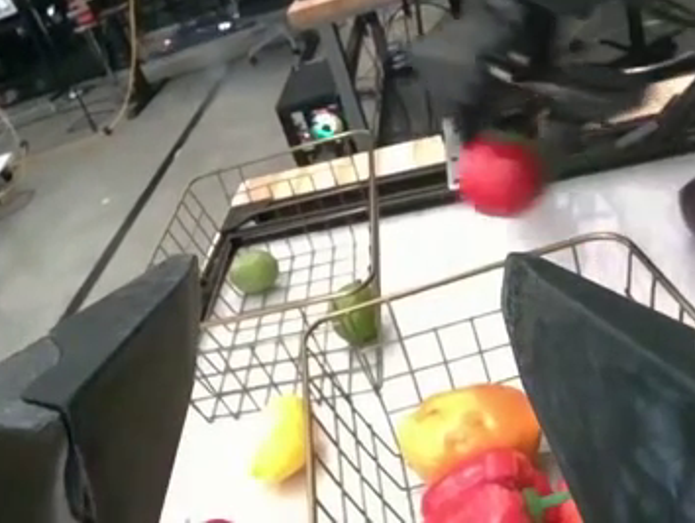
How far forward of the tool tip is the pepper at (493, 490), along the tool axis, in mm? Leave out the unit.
170

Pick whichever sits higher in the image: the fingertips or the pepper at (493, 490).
The fingertips.

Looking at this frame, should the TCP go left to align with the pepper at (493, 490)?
No.

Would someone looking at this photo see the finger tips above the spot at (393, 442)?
Yes.

